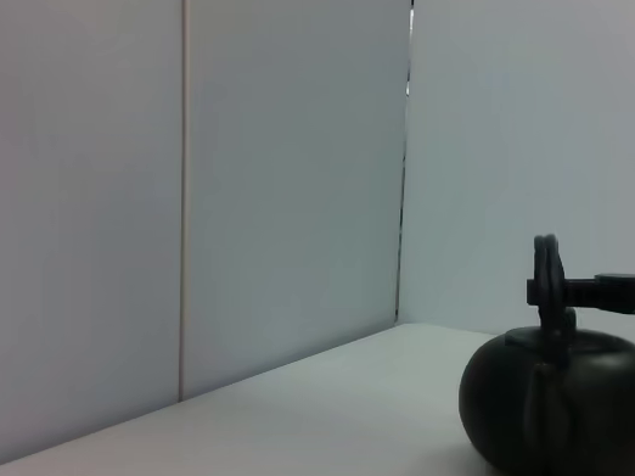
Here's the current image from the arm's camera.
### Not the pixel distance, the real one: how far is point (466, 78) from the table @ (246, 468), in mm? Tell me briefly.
Between point (466, 78) and the table @ (246, 468), the distance is 585 mm.

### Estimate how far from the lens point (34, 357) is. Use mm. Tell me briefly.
The distance from the camera to point (34, 357) is 515 mm.

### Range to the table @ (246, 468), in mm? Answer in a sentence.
The range from the camera to the table @ (246, 468) is 501 mm.

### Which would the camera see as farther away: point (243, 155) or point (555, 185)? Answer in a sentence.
As for point (243, 155) and point (555, 185), the farther away is point (555, 185).

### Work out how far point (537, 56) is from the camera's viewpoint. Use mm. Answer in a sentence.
As far as I can tell, point (537, 56) is 859 mm from the camera.

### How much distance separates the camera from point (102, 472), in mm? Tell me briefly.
The depth at point (102, 472) is 489 mm.

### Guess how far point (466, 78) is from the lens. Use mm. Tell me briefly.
The depth of point (466, 78) is 909 mm.

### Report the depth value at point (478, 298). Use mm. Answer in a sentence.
Relative to the camera, point (478, 298) sits at a depth of 926 mm.

